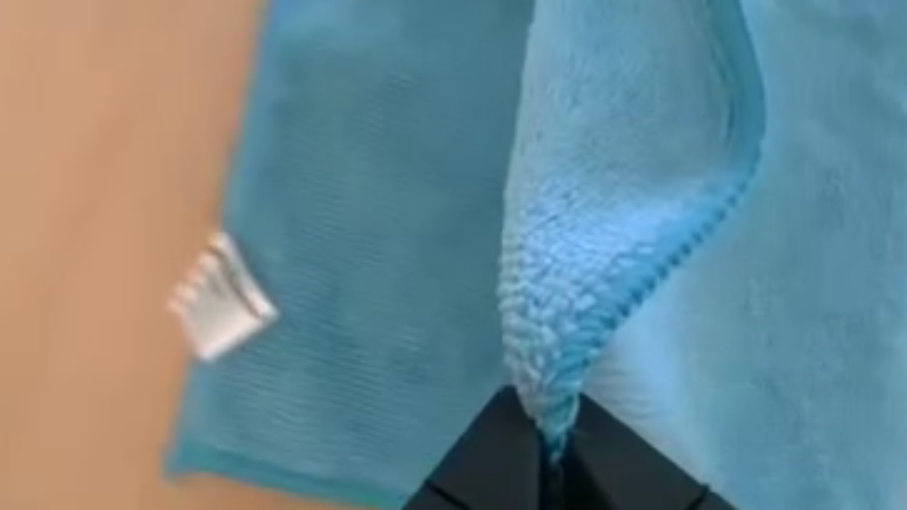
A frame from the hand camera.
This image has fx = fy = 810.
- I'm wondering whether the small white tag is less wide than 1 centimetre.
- no
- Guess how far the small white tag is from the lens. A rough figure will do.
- It's 21 centimetres away.
